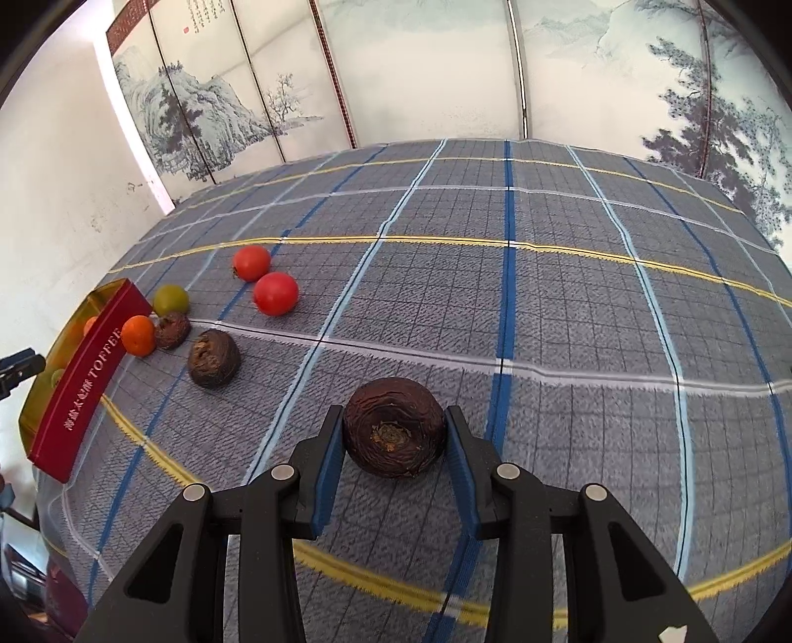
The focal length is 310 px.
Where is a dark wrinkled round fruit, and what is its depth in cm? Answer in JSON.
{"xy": [172, 329], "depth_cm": 20.2}
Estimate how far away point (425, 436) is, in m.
0.104
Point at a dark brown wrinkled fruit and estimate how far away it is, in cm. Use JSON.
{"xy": [394, 423], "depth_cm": 10.4}
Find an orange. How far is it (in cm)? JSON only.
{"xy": [138, 342], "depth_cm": 19.8}
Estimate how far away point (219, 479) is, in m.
0.129
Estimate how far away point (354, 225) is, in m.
0.268
